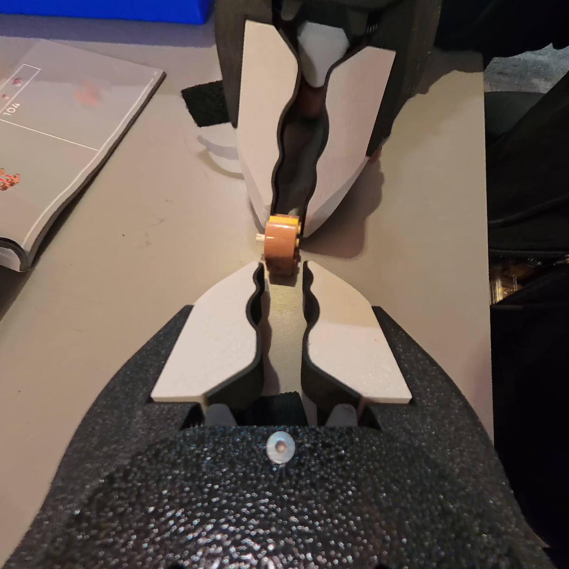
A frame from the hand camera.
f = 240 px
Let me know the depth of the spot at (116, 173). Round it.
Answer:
The depth is 18 cm.
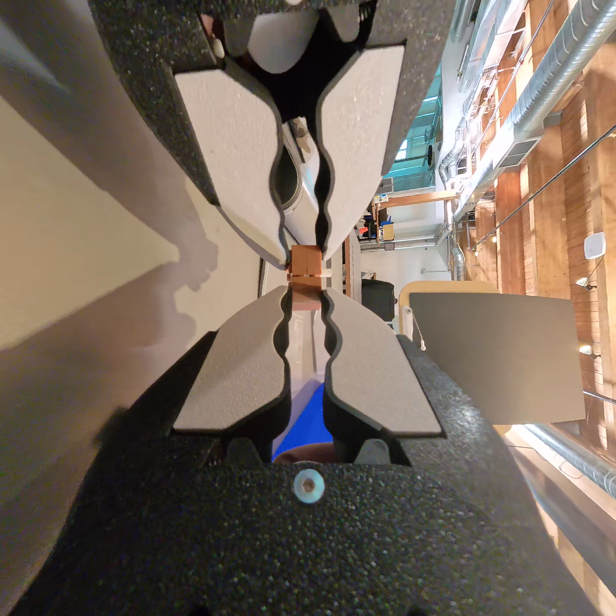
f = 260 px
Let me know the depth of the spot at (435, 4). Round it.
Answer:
The depth is 7 cm.
